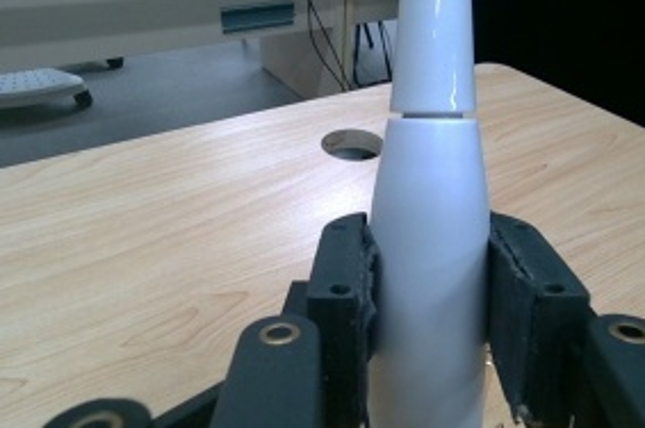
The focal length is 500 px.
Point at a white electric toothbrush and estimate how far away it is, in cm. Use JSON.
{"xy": [429, 210], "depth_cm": 9.1}
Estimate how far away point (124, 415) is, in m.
0.059
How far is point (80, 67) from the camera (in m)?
1.830
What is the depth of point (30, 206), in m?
0.296
